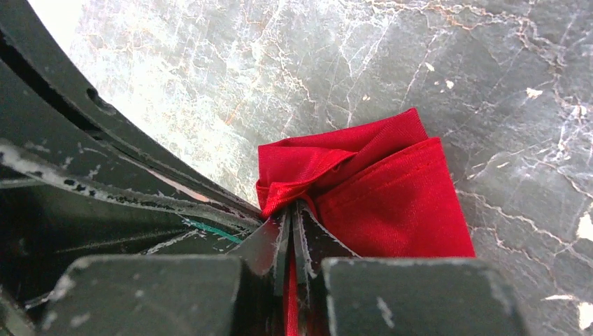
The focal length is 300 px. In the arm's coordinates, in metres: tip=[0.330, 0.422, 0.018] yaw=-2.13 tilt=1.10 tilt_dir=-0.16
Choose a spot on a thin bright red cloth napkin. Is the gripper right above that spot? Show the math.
Thin bright red cloth napkin: pixel (367, 171)
Where the gripper would land: (291, 203)
Offset right in the image ~ 0.042 m
Offset up in the image ~ 0.013 m
Image right, in the arm's axes = (cos(yaw), sin(yaw)) = (cos(-2.13), sin(-2.13)) = (-0.531, -0.848)
Image up, in the arm's axes = (-sin(yaw), cos(yaw)) = (0.848, -0.531)
Move = offset right * image right + offset up * image up = 0.042 * (-0.531, -0.848) + 0.013 * (0.848, -0.531) = (-0.011, -0.043) m
Target = tip + move = (0.330, 0.422) + (-0.011, -0.043) = (0.319, 0.379) m
Distance to move = sqrt((-0.011)**2 + (-0.043)**2) = 0.044 m
Lined up (within 0.02 m)? 0.044 >= 0.02, so no
